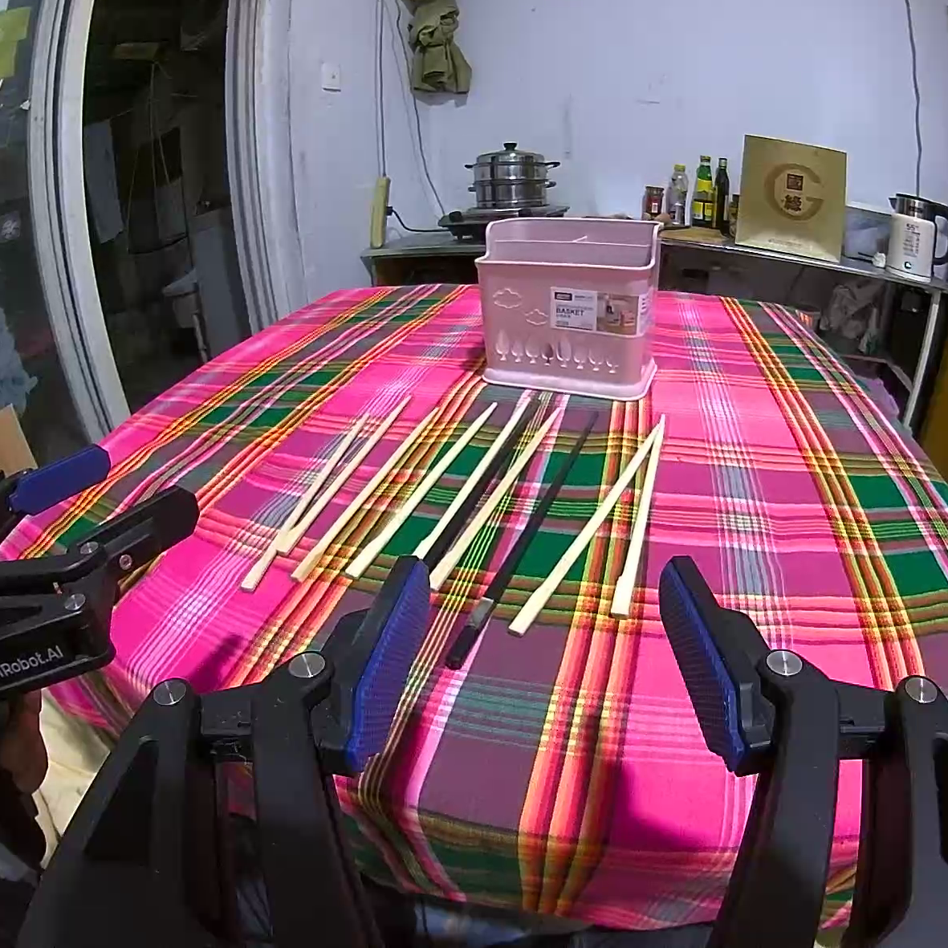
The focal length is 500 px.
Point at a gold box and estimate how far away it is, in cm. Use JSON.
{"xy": [791, 185], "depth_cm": 100.9}
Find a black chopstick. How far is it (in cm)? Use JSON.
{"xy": [461, 648], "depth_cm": 19.6}
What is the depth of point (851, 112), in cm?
113.7
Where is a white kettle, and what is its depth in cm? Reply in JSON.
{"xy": [912, 250], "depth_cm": 96.3}
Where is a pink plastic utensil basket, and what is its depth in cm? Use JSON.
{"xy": [568, 286], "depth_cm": 36.7}
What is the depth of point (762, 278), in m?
1.444
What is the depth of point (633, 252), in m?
0.379
